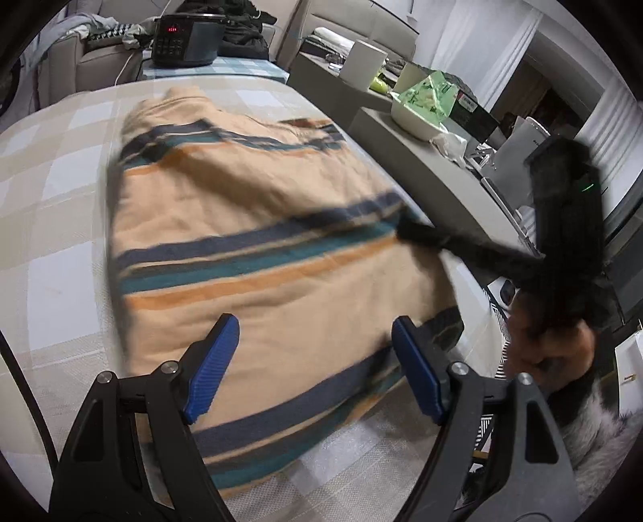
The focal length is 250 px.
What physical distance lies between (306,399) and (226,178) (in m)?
0.156

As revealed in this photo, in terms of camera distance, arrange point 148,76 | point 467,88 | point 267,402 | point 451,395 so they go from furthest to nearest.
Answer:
point 467,88
point 148,76
point 267,402
point 451,395

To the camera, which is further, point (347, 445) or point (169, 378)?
point (347, 445)

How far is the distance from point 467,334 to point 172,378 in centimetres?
29.1

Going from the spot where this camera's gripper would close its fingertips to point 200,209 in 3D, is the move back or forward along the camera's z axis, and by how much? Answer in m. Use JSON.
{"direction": "forward", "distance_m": 0.031}

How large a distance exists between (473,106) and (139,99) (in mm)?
724

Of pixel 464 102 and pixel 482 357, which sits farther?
pixel 464 102

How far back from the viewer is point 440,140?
18.01 inches

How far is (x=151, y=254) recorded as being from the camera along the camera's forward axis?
128mm

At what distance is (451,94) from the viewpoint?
387 millimetres

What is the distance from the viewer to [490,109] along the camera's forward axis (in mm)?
2466

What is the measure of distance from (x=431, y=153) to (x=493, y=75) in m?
3.682

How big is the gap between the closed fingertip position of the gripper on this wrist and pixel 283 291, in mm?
32

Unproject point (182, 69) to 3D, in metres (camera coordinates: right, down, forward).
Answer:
(-0.546, -0.750, 0.691)

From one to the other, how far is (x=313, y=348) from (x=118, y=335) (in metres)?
0.137

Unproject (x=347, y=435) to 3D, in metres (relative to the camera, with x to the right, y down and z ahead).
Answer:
(0.022, 0.129, 0.140)

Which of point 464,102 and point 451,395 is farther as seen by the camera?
point 464,102

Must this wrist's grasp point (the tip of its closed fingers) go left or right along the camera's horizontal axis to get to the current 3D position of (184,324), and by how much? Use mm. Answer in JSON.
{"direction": "left", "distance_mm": 70}

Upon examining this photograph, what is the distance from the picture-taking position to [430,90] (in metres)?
0.378

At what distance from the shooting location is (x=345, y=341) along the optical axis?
0.145 m

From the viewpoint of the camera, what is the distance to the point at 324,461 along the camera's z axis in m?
0.123

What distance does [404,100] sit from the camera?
1.305ft

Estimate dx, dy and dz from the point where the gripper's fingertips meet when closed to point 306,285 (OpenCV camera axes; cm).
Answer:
(-0.6, -1.4, 3.1)

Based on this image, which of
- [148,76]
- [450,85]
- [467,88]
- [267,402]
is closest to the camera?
[267,402]

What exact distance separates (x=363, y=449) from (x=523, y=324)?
0.146 metres

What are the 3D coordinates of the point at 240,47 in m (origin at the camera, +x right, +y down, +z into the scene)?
(-0.393, -1.071, 0.916)

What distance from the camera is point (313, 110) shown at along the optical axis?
18.84 inches
